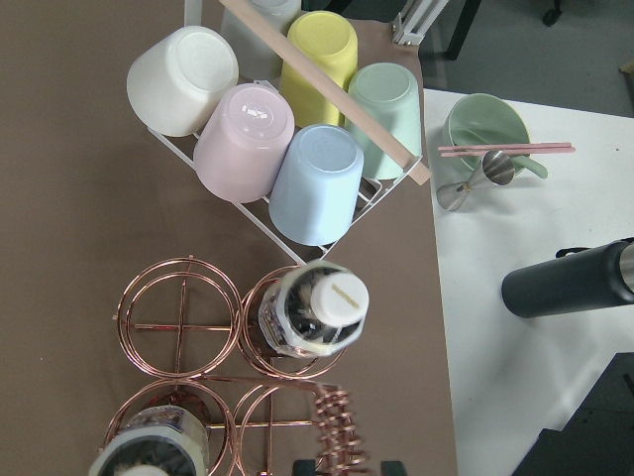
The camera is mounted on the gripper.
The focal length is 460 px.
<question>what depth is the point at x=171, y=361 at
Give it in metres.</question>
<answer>0.429 metres</answer>
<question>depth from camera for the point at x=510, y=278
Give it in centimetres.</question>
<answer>65.1 centimetres</answer>
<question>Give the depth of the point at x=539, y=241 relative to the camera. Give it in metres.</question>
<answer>0.698 metres</answer>
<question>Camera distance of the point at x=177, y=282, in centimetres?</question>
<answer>44.8 centimetres</answer>
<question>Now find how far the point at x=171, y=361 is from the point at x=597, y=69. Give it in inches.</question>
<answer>84.1 inches</answer>
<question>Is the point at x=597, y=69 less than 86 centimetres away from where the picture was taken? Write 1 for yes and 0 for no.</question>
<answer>0</answer>
